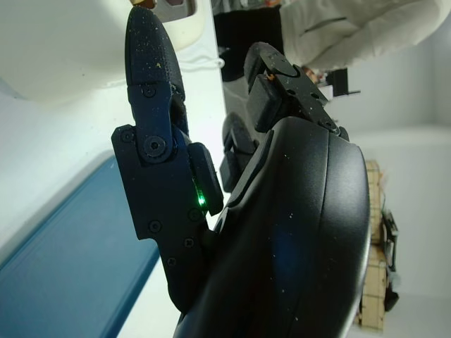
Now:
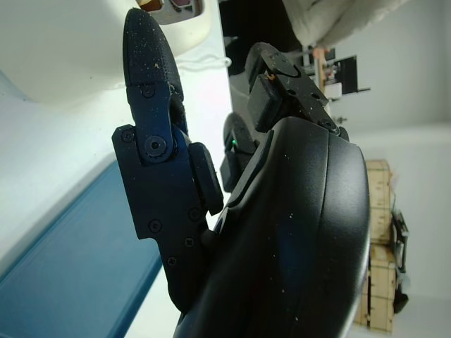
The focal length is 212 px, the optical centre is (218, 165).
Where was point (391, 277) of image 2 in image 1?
[382, 276]
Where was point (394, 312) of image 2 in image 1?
[385, 310]
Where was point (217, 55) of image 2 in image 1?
[210, 56]
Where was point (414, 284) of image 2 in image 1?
[404, 283]
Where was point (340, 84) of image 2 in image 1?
[331, 86]
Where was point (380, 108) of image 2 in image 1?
[370, 110]
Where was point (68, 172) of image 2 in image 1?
[60, 171]
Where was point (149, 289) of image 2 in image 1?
[142, 289]
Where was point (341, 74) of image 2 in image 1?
[332, 77]
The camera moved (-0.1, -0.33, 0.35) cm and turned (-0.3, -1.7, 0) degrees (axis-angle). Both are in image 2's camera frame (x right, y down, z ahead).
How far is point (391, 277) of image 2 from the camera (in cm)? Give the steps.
In image 1: (382, 276)
Lens distortion: small
With the camera's turn undone = (382, 276) rotated by (0.3, 1.7, 0) degrees = (392, 277)
Shift in x = 392 - 391 = 1 px, too small to triangulate
Depth by eye ≈ 253.6 cm
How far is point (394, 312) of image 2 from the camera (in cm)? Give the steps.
In image 1: (385, 310)
Lens distortion: too large to triangulate
Depth by eye ≈ 260.6 cm
